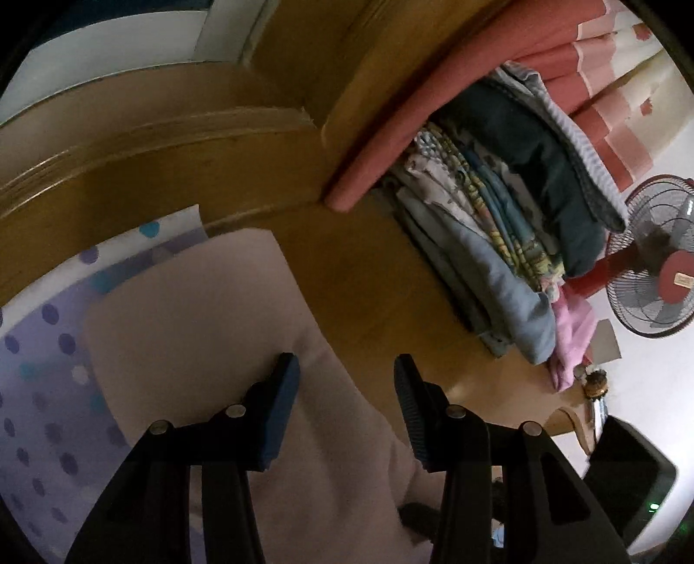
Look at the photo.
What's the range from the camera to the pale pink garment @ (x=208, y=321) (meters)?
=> That's 0.102m.
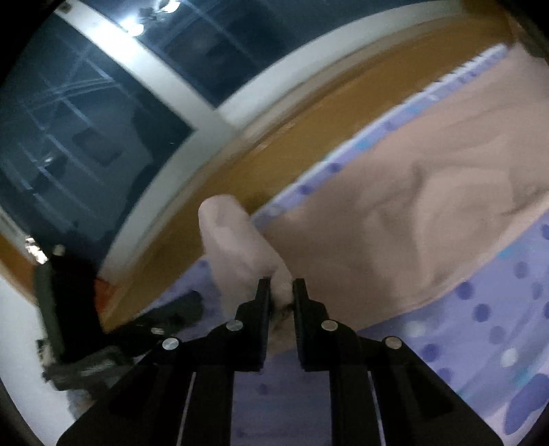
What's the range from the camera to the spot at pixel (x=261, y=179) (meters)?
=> That's 0.263m.
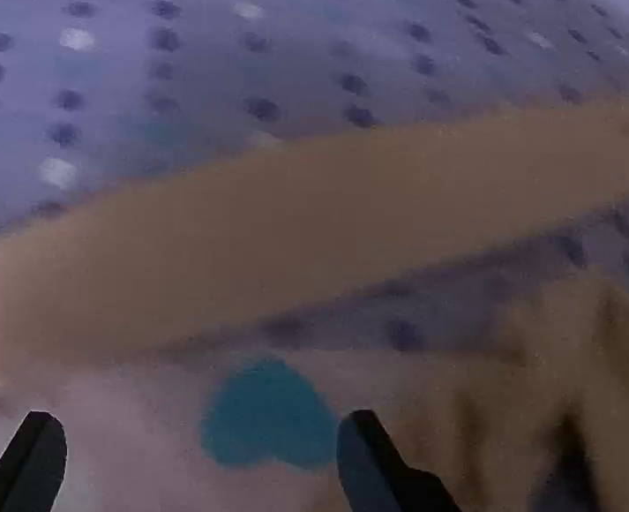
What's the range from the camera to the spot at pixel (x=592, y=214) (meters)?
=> That's 0.232m.
